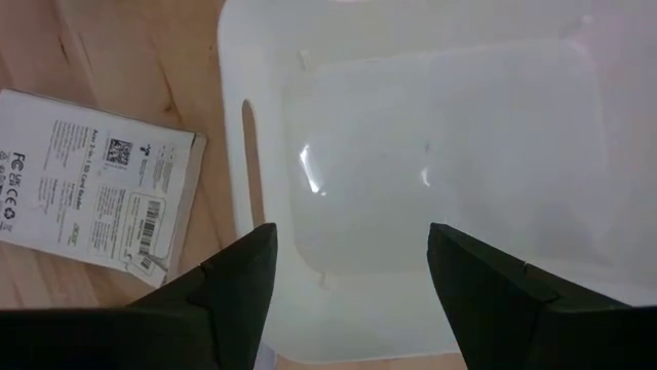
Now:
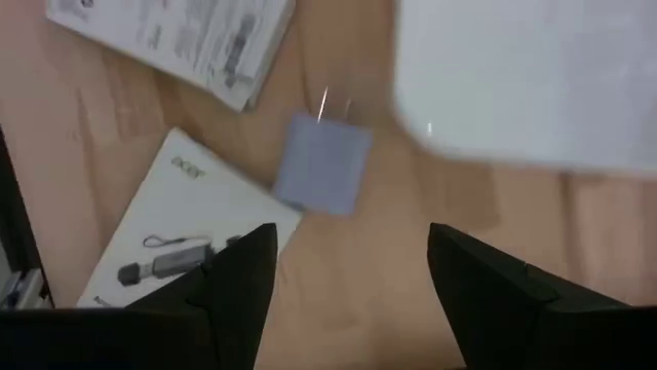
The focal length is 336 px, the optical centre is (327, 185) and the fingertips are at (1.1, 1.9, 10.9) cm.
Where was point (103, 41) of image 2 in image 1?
[28, 245]
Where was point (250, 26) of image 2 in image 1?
[156, 211]
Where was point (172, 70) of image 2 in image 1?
[93, 260]
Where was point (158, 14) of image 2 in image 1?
[73, 215]
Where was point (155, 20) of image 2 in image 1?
[71, 220]
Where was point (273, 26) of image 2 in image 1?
[176, 208]
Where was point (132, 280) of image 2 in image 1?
out of view
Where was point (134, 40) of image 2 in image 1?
[55, 240]
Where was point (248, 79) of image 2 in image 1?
[162, 259]
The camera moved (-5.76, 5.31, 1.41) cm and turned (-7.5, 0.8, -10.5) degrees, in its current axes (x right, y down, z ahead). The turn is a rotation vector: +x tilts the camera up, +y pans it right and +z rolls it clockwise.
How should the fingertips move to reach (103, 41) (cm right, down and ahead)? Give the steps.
Match in image 1: (28, 245)
Lens distortion: small
Corrected for the turn = (28, 245) rotated by (7.5, -0.8, 10.5) degrees = (19, 145)
Shift in y = 145 - 41 = 104 px
Pixels from centre = 145 - 185 = -40 px
Depth = (focal length * move down - pixels from centre * move ahead) / shift = (336 * 5.31 - (-40) * 1.41) / 104 = (1784.16 - (-56.4)) / 104 = 1840.56 / 104 = 17.7 cm
Right of the camera: about -12.0 cm
Down from the camera: about -7.7 cm
From the fingertips = (right, down, depth) - fingertips = (-12.0, -7.7, 17.7) - (1.1, 1.9, 10.9) = (-13.1, -9.6, 6.8) cm
Would the fingertips close on that exact spot? no
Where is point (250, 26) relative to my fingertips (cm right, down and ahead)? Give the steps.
Match in image 1: (156, 211)
Lens distortion: small
Corrected for the turn = (156, 211) rotated by (7.5, -0.8, 10.5) degrees = (151, 135)
Shift in y = 135 - 26 = 109 px
Pixels from centre = 135 - 185 = -50 px
Depth = (focal length * move down - pixels from centre * move ahead) / shift = (336 * 5.31 - (-50) * 1.41) / 109 = (1784.16 - (-70.5)) / 109 = 1854.66 / 109 = 17.0 cm
Right of the camera = (x - centre x) * depth / focal length = (250 - 327) * 17.0 / 336 = -3.9 cm
Down from the camera = (y - centre y) * depth / focal length = (26 - 185) * 17.0 / 336 = -8.0 cm
From the fingertips = (right, down, depth) - fingertips = (-3.9, -8.0, 17.0) - (1.1, 1.9, 10.9) = (-5.0, -9.9, 6.1) cm
Would the fingertips close on that exact spot? no
